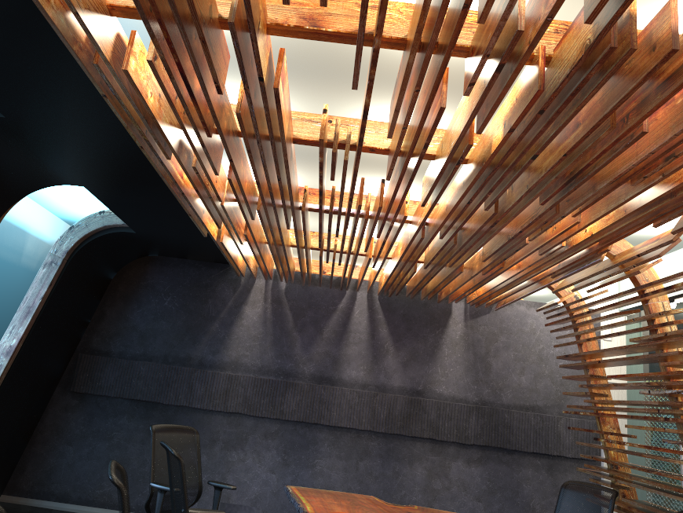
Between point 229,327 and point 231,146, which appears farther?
point 229,327

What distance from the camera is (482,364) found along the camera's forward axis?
29.1ft

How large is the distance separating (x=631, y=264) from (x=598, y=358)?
2.19 meters

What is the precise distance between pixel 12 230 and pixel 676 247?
7.74m

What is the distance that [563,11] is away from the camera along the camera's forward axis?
10.8 ft

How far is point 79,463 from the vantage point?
8516mm

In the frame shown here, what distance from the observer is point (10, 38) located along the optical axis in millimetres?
3112

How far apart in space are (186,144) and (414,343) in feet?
17.2

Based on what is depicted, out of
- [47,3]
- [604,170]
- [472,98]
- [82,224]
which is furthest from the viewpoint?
[82,224]

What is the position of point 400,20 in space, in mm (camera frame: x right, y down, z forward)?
(254, -1003, 2837)

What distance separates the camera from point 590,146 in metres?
3.30

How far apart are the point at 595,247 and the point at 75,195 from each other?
606 cm

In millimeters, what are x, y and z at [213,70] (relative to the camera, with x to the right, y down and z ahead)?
(-562, -810, 2924)

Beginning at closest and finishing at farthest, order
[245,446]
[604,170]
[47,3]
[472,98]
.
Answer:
[47,3]
[472,98]
[604,170]
[245,446]

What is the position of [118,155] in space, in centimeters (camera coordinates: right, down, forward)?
(-157, -71, 475)

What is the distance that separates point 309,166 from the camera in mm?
6203

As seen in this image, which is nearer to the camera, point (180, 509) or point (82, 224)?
point (180, 509)

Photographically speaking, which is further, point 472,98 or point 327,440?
point 327,440

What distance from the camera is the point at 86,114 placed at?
13.2ft

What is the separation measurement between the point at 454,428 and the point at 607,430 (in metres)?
2.03

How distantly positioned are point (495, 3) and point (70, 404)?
308 inches

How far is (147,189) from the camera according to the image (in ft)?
18.3

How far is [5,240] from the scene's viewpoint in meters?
8.40
